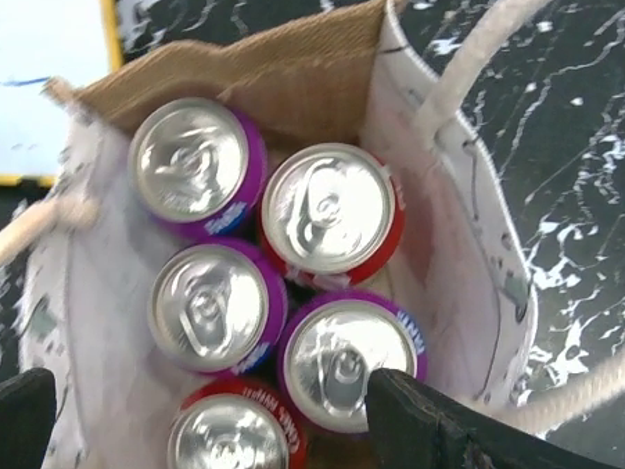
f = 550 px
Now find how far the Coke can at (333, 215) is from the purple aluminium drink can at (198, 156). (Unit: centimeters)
6.4 cm
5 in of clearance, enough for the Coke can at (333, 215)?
yes
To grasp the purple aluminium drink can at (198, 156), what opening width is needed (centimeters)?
6.2 cm
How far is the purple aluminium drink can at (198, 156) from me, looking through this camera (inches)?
9.4 in
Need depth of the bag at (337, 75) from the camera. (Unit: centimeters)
22.6 cm
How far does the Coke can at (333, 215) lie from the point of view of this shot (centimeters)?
23.0 cm
